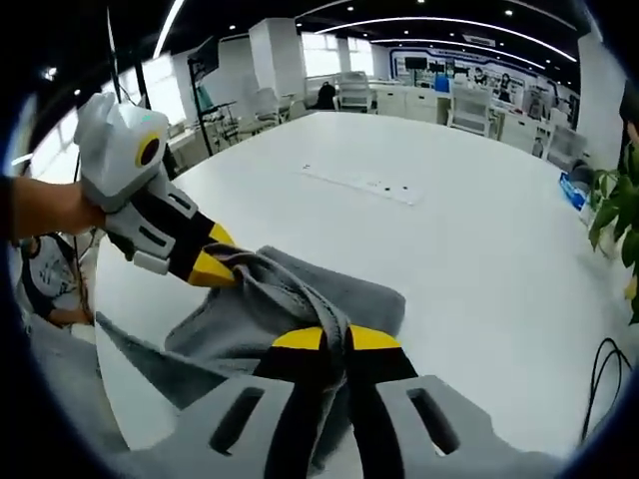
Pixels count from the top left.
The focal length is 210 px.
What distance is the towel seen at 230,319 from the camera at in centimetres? The camera is 15.4 centimetres from the towel seen at 230,319.
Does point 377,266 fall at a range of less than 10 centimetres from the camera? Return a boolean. false
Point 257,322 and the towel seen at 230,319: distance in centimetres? I'd say 3.0 centimetres.
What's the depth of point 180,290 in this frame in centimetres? Depth: 23.5 centimetres.
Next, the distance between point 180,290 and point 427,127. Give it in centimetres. Somewhere around 87.3 centimetres.
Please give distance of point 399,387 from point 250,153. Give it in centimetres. I'd say 70.9 centimetres.
